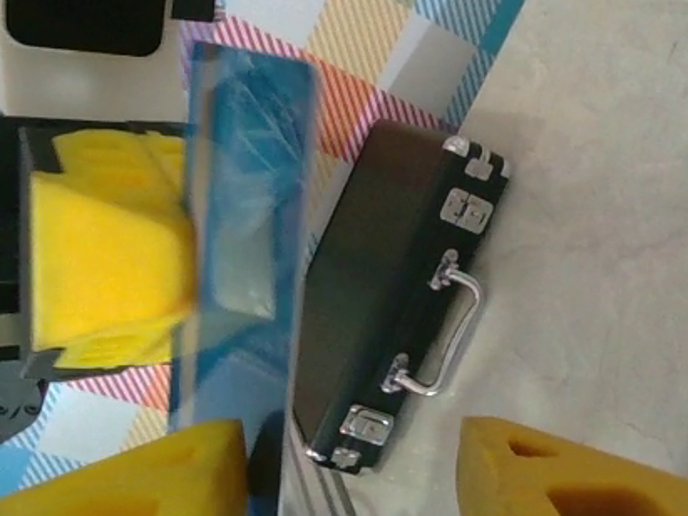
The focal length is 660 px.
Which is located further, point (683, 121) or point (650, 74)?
point (650, 74)

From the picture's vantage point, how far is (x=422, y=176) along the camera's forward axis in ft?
1.77

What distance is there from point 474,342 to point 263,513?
440 millimetres

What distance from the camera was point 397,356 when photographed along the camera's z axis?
54.7 cm

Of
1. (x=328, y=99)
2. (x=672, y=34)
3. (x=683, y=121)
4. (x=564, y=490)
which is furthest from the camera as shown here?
(x=328, y=99)

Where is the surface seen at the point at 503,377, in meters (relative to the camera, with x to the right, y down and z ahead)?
(0.113, 0.084, 0.476)

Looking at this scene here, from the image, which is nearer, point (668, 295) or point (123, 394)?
point (668, 295)

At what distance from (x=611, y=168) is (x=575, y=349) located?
12.5 cm

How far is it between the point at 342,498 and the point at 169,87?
0.51 metres

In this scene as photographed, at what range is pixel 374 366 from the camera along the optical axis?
544 millimetres

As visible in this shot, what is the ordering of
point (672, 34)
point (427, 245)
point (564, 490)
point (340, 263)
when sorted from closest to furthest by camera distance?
point (564, 490), point (672, 34), point (427, 245), point (340, 263)

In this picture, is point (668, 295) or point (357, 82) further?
point (357, 82)

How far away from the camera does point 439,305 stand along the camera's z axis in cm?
54.5

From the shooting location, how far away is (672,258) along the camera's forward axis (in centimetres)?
37.9

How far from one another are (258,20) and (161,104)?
0.49 metres

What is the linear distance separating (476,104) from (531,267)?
219mm

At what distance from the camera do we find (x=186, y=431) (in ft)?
0.29

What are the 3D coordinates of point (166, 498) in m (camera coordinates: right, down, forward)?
(-0.019, 0.025, 0.071)

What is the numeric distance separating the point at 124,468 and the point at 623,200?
16.14 inches

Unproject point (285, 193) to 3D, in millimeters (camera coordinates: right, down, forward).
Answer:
(-8, -9, 87)

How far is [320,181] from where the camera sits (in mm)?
716

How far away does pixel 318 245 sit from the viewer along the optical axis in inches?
27.85

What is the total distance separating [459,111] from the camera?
0.73 metres
